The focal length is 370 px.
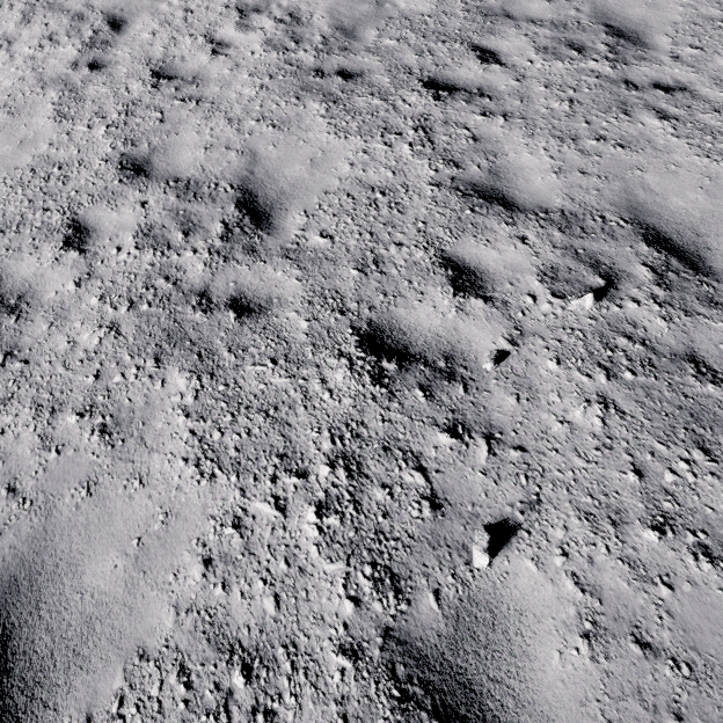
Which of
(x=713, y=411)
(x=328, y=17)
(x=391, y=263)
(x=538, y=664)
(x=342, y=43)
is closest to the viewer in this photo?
(x=538, y=664)

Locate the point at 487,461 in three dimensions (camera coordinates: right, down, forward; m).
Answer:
(0.86, 0.68, 2.51)

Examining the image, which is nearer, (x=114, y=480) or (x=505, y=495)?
(x=505, y=495)

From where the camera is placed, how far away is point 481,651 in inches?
78.6

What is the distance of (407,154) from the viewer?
14.1ft

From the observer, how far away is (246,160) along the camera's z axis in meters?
4.48

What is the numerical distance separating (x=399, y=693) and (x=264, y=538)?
111 centimetres

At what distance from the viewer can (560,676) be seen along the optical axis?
75.5 inches

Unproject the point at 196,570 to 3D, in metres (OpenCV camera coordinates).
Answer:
(-1.03, 1.31, 2.31)

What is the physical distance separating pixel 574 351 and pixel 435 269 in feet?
4.51

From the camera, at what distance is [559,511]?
2321 mm

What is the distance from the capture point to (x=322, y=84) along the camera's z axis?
521cm

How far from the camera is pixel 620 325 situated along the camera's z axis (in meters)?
3.01

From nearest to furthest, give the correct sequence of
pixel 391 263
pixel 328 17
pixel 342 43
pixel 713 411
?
pixel 713 411, pixel 391 263, pixel 342 43, pixel 328 17

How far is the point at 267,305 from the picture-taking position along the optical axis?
3.36m

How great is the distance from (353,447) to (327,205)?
105 inches

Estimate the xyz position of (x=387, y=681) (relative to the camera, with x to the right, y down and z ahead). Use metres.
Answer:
(0.14, 1.71, 1.97)

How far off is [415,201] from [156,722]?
443cm

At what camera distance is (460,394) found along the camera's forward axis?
9.12 ft

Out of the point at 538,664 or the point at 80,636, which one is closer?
the point at 538,664

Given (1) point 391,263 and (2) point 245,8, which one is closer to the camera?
(1) point 391,263

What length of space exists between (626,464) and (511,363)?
0.99 meters

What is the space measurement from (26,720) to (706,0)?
35.1ft
